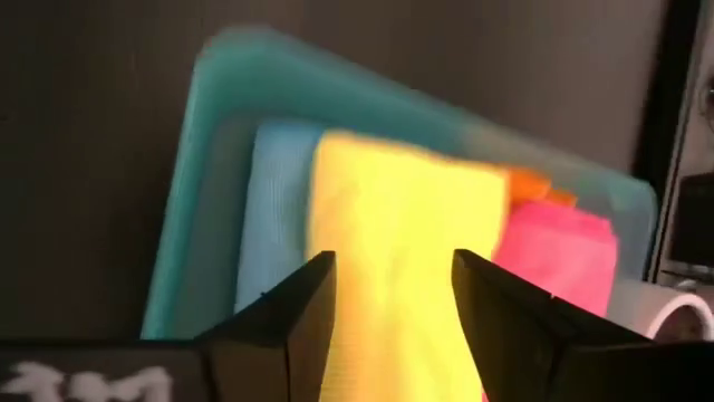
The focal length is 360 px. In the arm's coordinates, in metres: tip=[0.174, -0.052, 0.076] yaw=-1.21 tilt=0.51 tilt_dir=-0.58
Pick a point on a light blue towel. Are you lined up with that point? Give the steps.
Light blue towel: pixel (273, 212)
Where the gripper would land: (360, 250)
Error right in the picture ≈ -0.026 m
Error up in the picture ≈ 0.012 m
Picture right, in the arm's axes = (cos(yaw), sin(yaw)) = (cos(-1.21), sin(-1.21)) = (0.353, -0.936)
Picture up, in the arm's axes = (-sin(yaw), cos(yaw)) = (0.936, 0.353)
Move = error right × picture right + error up × picture up = -0.026 × (0.353, -0.936) + 0.012 × (0.936, 0.353) = (0.002, 0.029) m
Target = tip + move = (0.174, -0.052) + (0.002, 0.029) = (0.176, -0.023) m
Distance to move = √(0.002² + 0.029²) = 0.029 m
Lined up (within 0.02 m)? 0.029 ≥ 0.02, so no
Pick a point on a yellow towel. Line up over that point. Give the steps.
Yellow towel: pixel (389, 212)
Where the gripper would land: (360, 250)
Error right in the picture ≈ 0.012 m
Error up in the picture ≈ 0.014 m
Picture right, in the arm's axes = (cos(yaw), sin(yaw)) = (cos(-1.21), sin(-1.21)) = (0.353, -0.936)
Picture up, in the arm's axes = (-sin(yaw), cos(yaw)) = (0.936, 0.353)
Move = error right × picture right + error up × picture up = 0.012 × (0.353, -0.936) + 0.014 × (0.936, 0.353) = (0.017, -0.006) m
Target = tip + move = (0.174, -0.052) + (0.017, -0.006) = (0.191, -0.058) m
Distance to move = √(0.017² + (-0.006)²) = 0.018 m
Lined up already (within 0.02 m)? 0.018 < 0.02, so yes
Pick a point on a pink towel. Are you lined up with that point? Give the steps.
Pink towel: pixel (558, 246)
Where the gripper would land: (360, 250)
Error right in the picture ≈ 0.107 m
Error up in the picture ≈ -0.006 m
Picture right, in the arm's axes = (cos(yaw), sin(yaw)) = (cos(-1.21), sin(-1.21)) = (0.353, -0.936)
Picture up, in the arm's axes = (-sin(yaw), cos(yaw)) = (0.936, 0.353)
Move = error right × picture right + error up × picture up = 0.107 × (0.353, -0.936) + (-0.006) × (0.936, 0.353) = (0.032, -0.102) m
Target = tip + move = (0.174, -0.052) + (0.032, -0.102) = (0.206, -0.154) m
Distance to move = √(0.032² + (-0.102)²) = 0.107 m
Lined up (within 0.02 m)? 0.107 ≥ 0.02, so no
